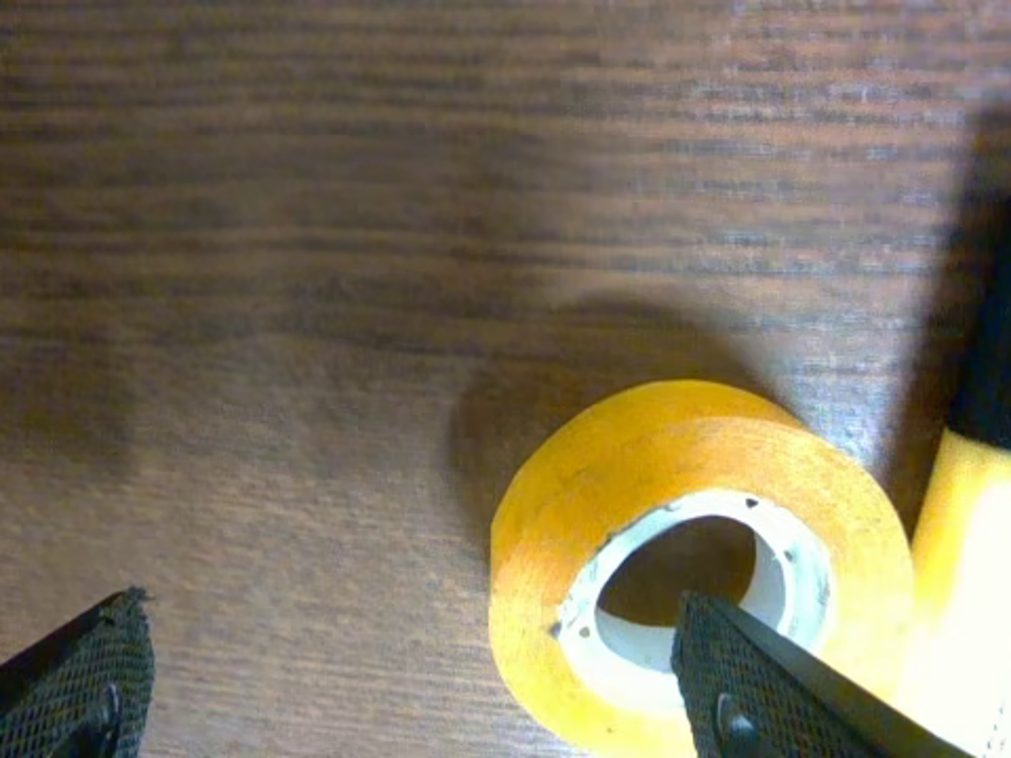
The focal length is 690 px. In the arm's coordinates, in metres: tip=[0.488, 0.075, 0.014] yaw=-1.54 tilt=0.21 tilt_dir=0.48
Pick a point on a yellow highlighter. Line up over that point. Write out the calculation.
Yellow highlighter: pixel (1003, 655)
Going straight down, the gripper lands at: (431, 551)
Gap right in the picture ≈ 0.081 m
Gap up in the picture ≈ -0.004 m
Picture right, in the arm's axes = (cos(yaw), sin(yaw)) = (cos(-1.54), sin(-1.54)) = (0.031, -1.000)
Picture up, in the arm's axes = (-sin(yaw), cos(yaw)) = (1.000, 0.031)
Move = gap right × picture right + gap up × picture up = 0.081 × (0.031, -1.000) + (-0.004) × (1.000, 0.031) = (-0.001, -0.081) m
New position = tip + move = (0.488, 0.075) + (-0.001, -0.081) = (0.487, -0.006) m
Distance to move = √((-0.001)² + (-0.081)²) = 0.081 m
Lined up before moving (within 0.02 m)? 0.081 ≥ 0.02, so no
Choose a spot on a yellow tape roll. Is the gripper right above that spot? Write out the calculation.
Yellow tape roll: pixel (685, 451)
Going straight down, the gripper lands at: (431, 551)
Gap right in the picture ≈ 0.034 m
Gap up in the picture ≈ 0.026 m
Picture right, in the arm's axes = (cos(yaw), sin(yaw)) = (cos(-1.54), sin(-1.54)) = (0.031, -1.000)
Picture up, in the arm's axes = (-sin(yaw), cos(yaw)) = (1.000, 0.031)
Move = gap right × picture right + gap up × picture up = 0.034 × (0.031, -1.000) + 0.026 × (1.000, 0.031) = (0.027, -0.033) m
New position = tip + move = (0.488, 0.075) + (0.027, -0.033) = (0.515, 0.042) m
Distance to move = √(0.027² + (-0.033)²) = 0.043 m
Lined up (within 0.02 m)? 0.043 ≥ 0.02, so no
